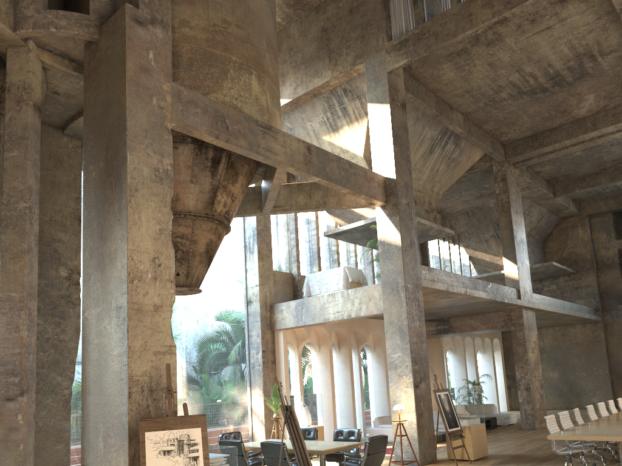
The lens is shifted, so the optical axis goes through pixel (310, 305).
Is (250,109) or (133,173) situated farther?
(250,109)

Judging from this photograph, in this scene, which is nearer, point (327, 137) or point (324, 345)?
point (327, 137)

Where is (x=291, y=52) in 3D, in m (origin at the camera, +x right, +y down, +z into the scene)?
(-0.52, -6.84, 14.44)

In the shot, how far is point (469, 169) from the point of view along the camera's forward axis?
18659 mm

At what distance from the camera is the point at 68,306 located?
8.97 metres

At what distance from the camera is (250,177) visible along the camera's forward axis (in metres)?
10.5

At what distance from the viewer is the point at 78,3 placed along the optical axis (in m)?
9.14

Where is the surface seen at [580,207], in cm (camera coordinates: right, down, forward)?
(1250, -454, 2471)

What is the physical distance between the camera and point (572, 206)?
937 inches

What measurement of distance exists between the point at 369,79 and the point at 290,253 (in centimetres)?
546

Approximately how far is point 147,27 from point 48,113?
10.4 feet

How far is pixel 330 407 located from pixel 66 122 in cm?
1026

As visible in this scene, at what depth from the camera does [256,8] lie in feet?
32.0

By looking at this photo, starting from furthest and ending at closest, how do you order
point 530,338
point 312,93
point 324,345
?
point 530,338 → point 324,345 → point 312,93

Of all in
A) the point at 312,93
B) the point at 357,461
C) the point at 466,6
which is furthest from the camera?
the point at 312,93

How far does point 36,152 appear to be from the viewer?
6950mm

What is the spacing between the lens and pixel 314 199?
1207 cm

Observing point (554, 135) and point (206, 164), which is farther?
point (554, 135)

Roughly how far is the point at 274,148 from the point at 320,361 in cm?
820

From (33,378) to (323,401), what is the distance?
1037cm

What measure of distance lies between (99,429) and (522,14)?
11.6 meters

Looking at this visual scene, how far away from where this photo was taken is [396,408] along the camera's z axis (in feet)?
35.5

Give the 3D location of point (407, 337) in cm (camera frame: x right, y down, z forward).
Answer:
(207, 70, 1139)
